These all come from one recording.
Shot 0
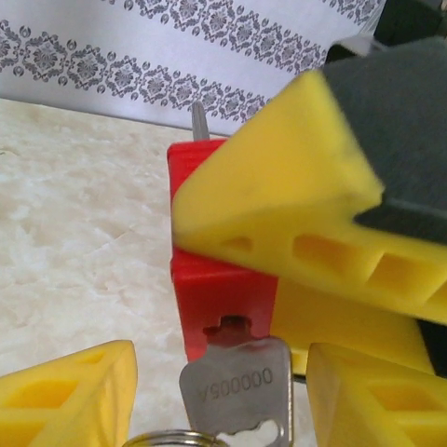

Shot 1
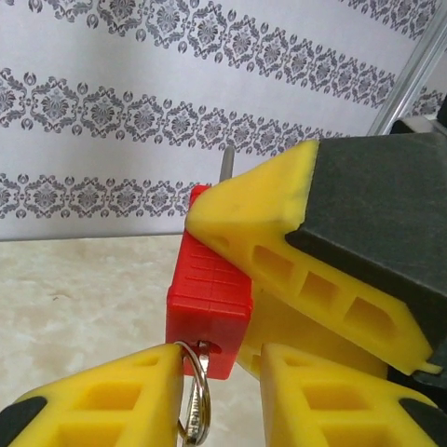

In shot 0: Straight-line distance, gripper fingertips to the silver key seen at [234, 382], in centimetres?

2.2 centimetres.

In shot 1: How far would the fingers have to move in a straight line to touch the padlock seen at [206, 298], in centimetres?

1.8 centimetres.

